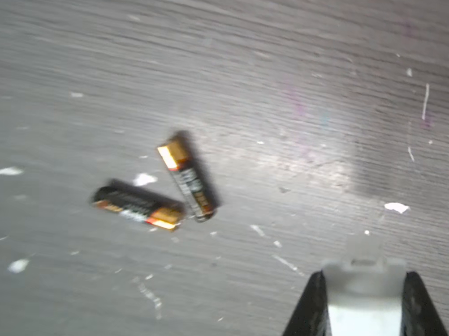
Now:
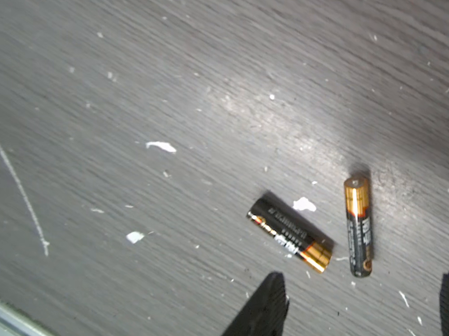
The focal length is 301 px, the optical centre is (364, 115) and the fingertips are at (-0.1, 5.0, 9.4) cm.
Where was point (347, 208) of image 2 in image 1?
[168, 166]
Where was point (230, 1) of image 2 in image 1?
[8, 24]
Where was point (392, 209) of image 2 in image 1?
[213, 156]
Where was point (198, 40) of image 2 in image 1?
out of view
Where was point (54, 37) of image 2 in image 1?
out of view
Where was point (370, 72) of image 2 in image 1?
[144, 47]
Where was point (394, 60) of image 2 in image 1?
[157, 31]
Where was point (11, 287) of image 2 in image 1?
out of view
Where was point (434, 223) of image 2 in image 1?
[249, 156]
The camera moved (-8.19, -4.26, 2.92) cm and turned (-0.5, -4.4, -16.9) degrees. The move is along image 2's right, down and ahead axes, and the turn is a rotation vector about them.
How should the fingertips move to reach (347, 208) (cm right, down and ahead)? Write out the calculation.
Same point in image 1: (168, 166)
Lens distortion: small
Corrected for the turn = (168, 166) rotated by (0.5, 4.4, 16.9) degrees = (194, 108)
Disparity in x = 194 − 347 = -153 px
Pixels from centre = 194 − 364 = -170 px
Depth = (focal length × move right − pixels from centre × move ahead) ÷ disparity = (301 × (-8.19) − (-170) × 2.92) ÷ (-153) = (-2465.19 − (-496.4)) ÷ (-153) = -1968.79 ÷ (-153) = 12.9 cm
Right of the camera ≈ -0.7 cm
Down from the camera ≈ 3.8 cm
From the fingertips = (right, down, depth) − fingertips = (-0.7, 3.8, 12.9) − (-0.1, 5.0, 9.4) = (-0.6, -1.2, 3.5) cm
Between the fingers? no
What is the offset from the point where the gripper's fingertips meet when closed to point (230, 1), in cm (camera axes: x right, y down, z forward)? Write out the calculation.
Same point in image 1: (8, 24)
Lens distortion: small
Corrected for the turn = (8, 24) rotated by (0.5, 4.4, 16.9) degrees = (95, -61)
Disparity in x = 95 − 230 = -135 px
Pixels from centre = 95 − 364 = -269 px
Depth = (focal length × move right − pixels from centre × move ahead) ÷ disparity = (301 × (-8.19) − (-269) × 2.92) ÷ (-135) = (-2465.19 − (-785.48)) ÷ (-135) = -1679.71 ÷ (-135) = 12.4 cm
Right of the camera ≈ -5.5 cm
Down from the camera ≈ -4.4 cm
From the fingertips = (right, down, depth) − fingertips = (-5.5, -4.4, 12.4) − (-0.1, 5.0, 9.4) = (-5.4, -9.4, 3.0) cm
Between the fingers? no
